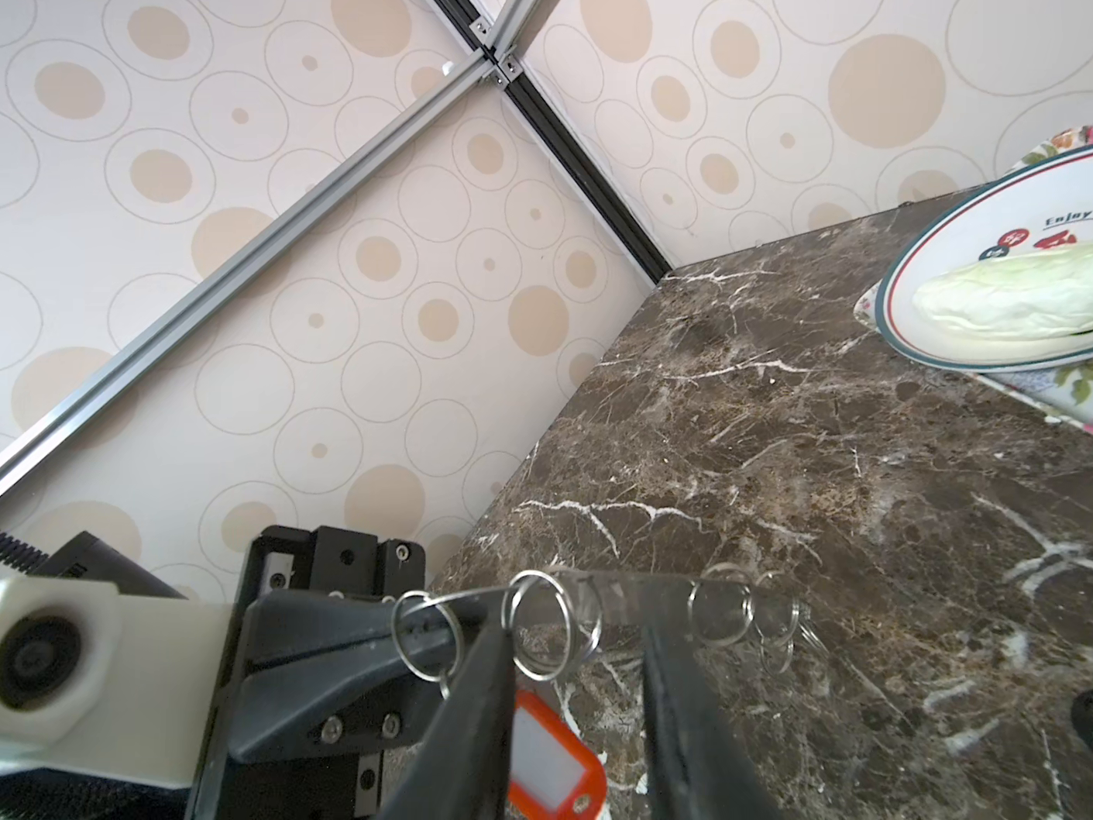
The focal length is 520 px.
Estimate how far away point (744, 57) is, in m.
0.565
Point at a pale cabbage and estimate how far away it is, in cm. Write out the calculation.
Pixel: (1074, 288)
Opposite edges: (1051, 251), (1066, 334)
Size in the image = sqrt((1066 - 1051)**2 + (334 - 251)**2) = 84 px
Actual size ~ 4.4 cm
Depth = focal length * actual size / size in the image = 520 * 4.4 / 84 = 27.2 cm
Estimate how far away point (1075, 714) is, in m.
0.200
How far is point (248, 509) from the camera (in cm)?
64.2
